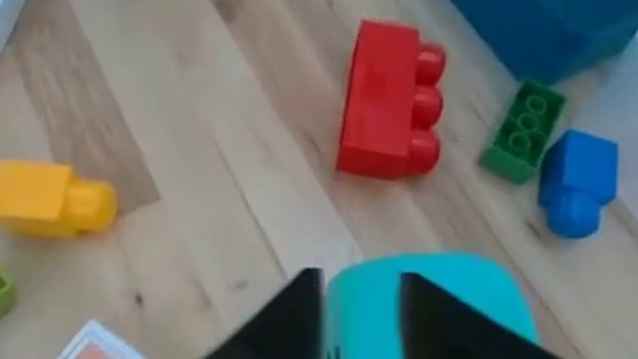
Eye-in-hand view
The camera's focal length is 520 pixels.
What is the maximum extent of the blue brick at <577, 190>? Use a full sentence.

Measured end to end, the blue brick at <577, 190> is approximately 2.5 inches.

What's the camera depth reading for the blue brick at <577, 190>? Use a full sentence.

Along the camera's viewing axis, the blue brick at <577, 190> is 11.6 inches out.

